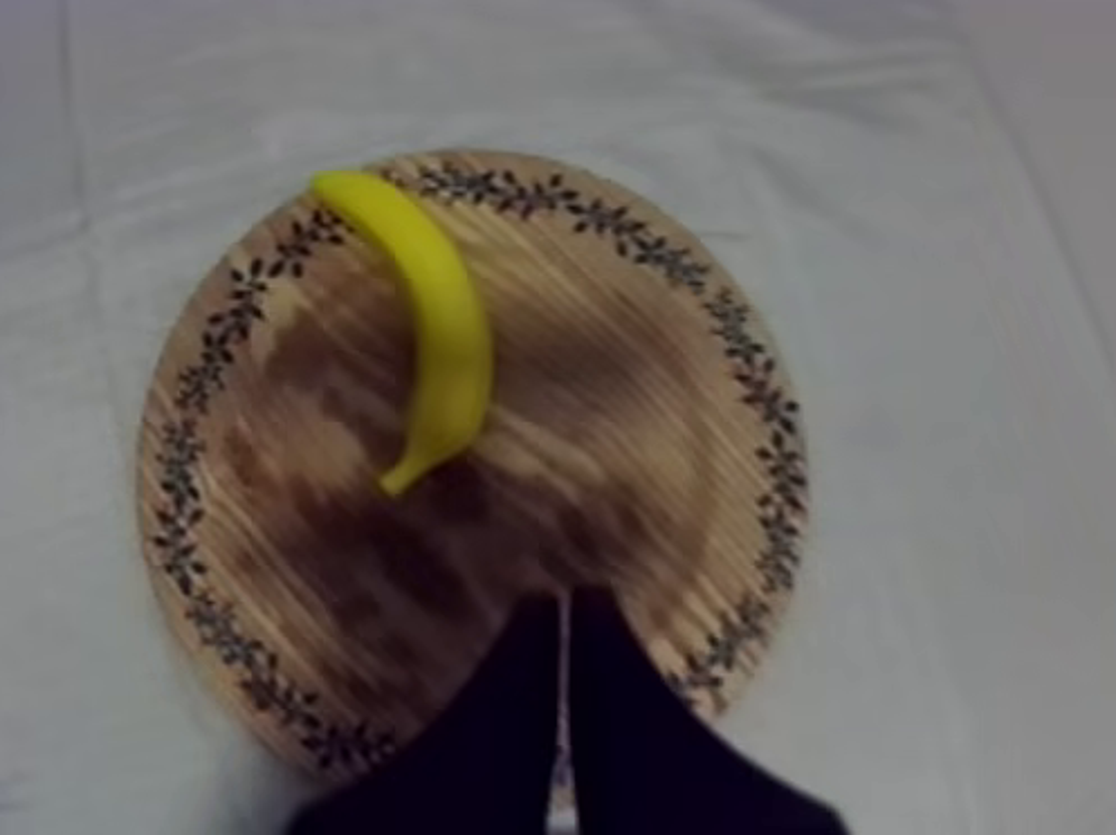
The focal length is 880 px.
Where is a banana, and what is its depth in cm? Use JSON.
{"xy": [434, 328], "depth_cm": 36.0}
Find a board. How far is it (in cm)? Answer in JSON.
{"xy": [674, 418], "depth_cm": 40.6}
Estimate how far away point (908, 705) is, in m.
0.409
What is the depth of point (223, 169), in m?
0.383
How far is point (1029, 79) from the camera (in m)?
0.501
